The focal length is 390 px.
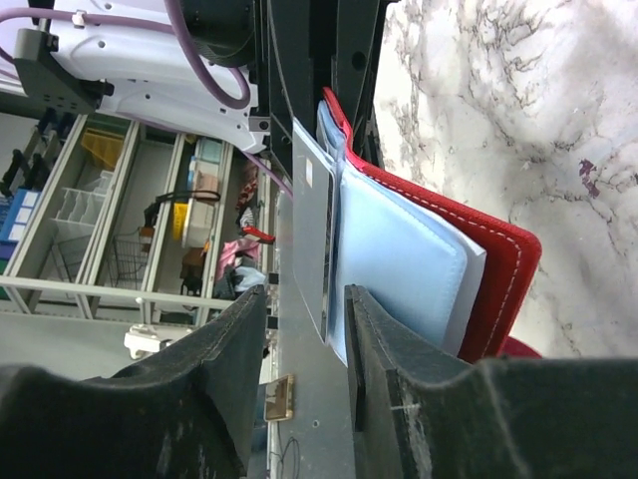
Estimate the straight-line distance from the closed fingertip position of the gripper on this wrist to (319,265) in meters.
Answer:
0.022

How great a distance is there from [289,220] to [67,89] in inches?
24.72

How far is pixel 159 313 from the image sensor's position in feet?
8.351

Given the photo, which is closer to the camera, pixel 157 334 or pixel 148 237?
pixel 157 334

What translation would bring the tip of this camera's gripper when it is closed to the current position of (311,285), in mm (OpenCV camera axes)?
(1, 2, 40)

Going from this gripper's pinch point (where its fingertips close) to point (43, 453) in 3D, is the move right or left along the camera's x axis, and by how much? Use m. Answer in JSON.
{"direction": "left", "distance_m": 0.021}

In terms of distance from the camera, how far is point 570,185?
0.768 ft

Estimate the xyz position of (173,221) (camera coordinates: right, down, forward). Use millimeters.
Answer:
(-927, -133, 2437)

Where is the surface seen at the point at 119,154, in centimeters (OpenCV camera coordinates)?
(-136.4, -59.1, 260.4)

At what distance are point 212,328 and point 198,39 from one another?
248 millimetres

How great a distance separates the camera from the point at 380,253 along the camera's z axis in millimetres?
127

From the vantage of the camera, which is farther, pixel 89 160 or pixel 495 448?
pixel 89 160

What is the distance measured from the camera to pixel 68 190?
2.346 m

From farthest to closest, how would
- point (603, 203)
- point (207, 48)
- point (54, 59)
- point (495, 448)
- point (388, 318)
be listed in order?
1. point (54, 59)
2. point (207, 48)
3. point (603, 203)
4. point (388, 318)
5. point (495, 448)

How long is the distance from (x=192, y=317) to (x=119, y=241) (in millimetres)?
653

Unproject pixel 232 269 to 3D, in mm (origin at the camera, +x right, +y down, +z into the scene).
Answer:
(-527, 162, 2305)

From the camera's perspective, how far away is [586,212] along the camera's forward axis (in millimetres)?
222

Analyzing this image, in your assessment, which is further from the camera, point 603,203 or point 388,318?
point 603,203

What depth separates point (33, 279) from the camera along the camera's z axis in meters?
1.946

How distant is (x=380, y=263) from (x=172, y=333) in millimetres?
1091

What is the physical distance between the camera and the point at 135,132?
8.927ft

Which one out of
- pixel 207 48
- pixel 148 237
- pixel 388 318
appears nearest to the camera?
pixel 388 318

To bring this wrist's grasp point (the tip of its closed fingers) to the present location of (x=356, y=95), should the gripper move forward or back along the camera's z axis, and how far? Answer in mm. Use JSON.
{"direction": "forward", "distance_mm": 53}

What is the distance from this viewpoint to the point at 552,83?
0.845 feet

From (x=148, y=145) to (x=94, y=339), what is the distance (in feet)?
4.631

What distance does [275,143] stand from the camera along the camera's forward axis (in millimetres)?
247

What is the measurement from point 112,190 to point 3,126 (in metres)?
1.009
